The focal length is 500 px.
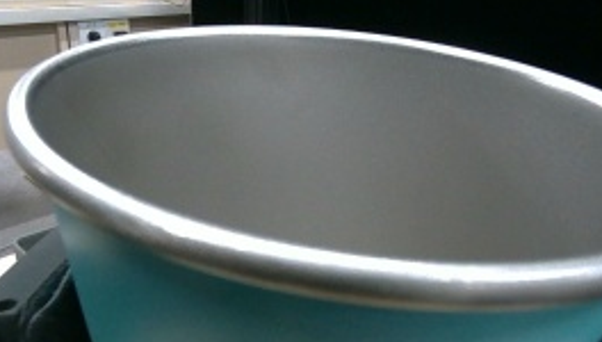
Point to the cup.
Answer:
[359,258]

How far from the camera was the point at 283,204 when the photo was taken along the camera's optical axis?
0.428 ft

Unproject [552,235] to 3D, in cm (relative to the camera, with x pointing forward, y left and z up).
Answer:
(8.7, -4.3, -1.1)

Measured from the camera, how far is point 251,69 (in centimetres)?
11.6

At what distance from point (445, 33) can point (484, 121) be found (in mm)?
1053

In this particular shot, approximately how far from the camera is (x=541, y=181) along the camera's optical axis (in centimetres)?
9.2

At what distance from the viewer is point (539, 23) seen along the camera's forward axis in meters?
0.94

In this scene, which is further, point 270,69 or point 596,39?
point 596,39

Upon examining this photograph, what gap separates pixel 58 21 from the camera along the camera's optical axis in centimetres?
143.3

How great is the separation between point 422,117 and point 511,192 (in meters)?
0.03

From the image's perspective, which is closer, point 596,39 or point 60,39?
point 596,39

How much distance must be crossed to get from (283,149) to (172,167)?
3.2 centimetres

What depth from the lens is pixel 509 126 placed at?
0.10m

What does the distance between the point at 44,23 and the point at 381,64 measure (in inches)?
61.96

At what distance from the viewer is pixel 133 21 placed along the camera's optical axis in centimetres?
161.5

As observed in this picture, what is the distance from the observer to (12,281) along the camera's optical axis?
70 mm

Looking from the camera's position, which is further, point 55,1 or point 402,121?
point 55,1

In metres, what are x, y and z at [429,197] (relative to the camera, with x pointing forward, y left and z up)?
(0.116, -0.030, -0.006)
